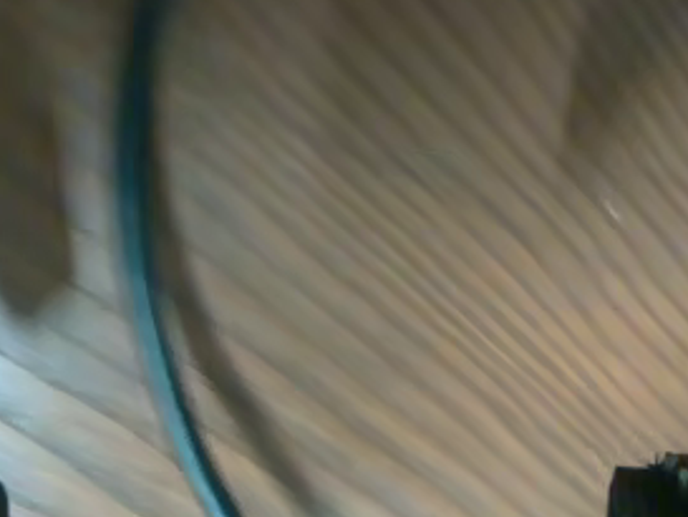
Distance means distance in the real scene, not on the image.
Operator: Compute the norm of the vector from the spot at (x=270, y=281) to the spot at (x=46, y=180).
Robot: About 37mm
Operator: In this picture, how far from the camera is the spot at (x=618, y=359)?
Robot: About 163mm
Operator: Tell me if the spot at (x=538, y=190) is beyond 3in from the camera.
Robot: Yes
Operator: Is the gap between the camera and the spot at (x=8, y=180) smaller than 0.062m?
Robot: No
